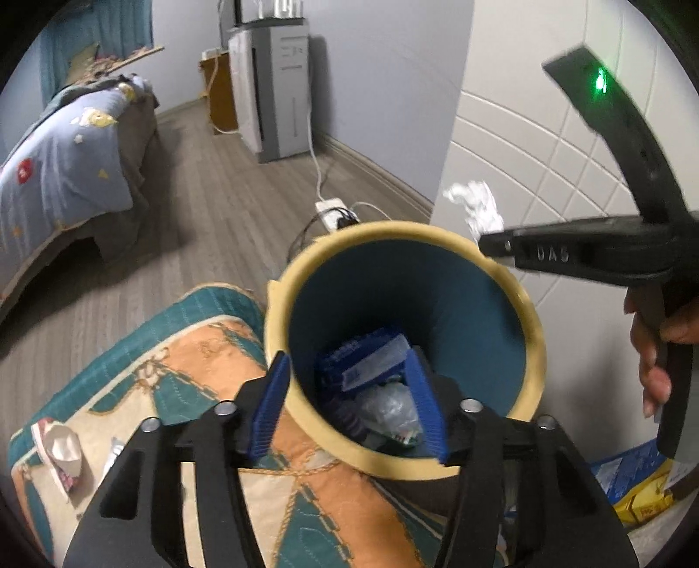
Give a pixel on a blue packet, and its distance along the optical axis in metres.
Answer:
(353, 362), 0.370 metres

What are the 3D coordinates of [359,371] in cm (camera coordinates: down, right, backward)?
(11.7, 1.3, -36.7)

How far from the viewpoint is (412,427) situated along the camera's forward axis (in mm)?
334

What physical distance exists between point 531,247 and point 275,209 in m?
0.76

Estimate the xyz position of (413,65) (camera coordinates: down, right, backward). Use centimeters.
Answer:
(-54.4, 15.4, -47.5)

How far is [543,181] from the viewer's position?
25.6cm

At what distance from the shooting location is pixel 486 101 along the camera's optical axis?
27.1cm

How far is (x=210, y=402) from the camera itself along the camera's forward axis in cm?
18.7

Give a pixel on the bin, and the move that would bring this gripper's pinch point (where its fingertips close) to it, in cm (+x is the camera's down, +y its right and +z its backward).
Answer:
(535, 350), offset (2.3, 17.3, -7.2)

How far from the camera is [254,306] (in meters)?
0.30

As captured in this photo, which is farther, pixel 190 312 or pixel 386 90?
pixel 386 90

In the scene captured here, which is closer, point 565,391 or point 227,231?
point 565,391

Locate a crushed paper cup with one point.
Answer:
[63, 450]

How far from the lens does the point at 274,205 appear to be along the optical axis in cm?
76.7

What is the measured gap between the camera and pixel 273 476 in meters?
0.15

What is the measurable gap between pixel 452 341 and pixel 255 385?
33.4 centimetres

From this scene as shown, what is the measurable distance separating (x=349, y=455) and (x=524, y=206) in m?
0.36

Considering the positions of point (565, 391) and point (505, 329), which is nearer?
point (505, 329)

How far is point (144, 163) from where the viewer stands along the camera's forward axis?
109.0 cm

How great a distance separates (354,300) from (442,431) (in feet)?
0.91
